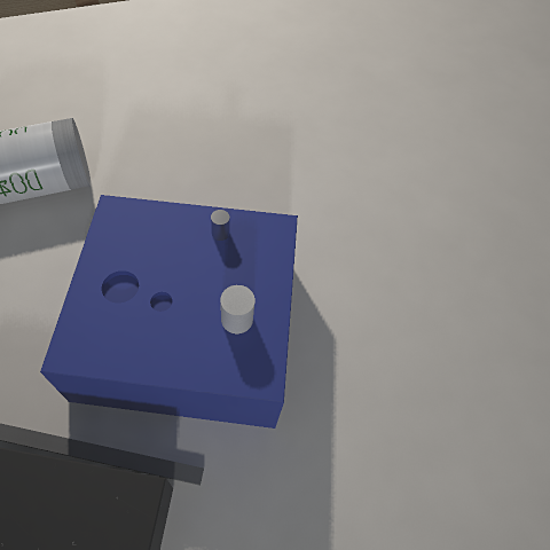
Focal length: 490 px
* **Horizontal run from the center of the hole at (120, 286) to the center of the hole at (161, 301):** 2.6 cm
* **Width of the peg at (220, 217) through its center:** 1.1 cm
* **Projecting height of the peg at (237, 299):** 2.3 cm
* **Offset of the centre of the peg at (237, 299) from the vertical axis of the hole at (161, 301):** 4.5 cm
